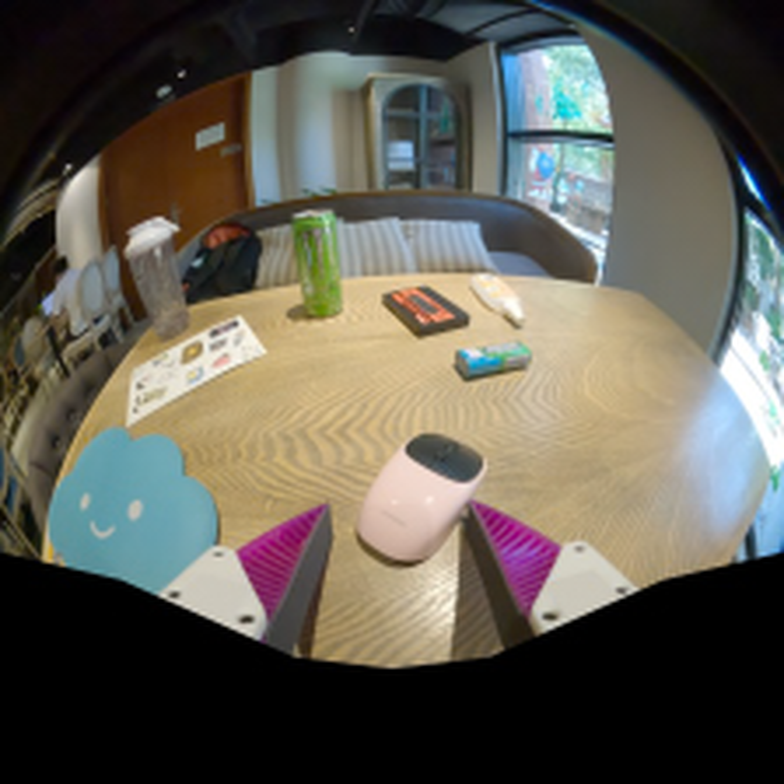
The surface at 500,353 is 2.0 cm above the tabletop.
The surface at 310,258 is 9.2 cm above the tabletop.
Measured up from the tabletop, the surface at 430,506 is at 4.2 cm.
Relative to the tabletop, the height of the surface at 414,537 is 3.0 cm.
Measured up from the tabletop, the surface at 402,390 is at 0.0 cm.
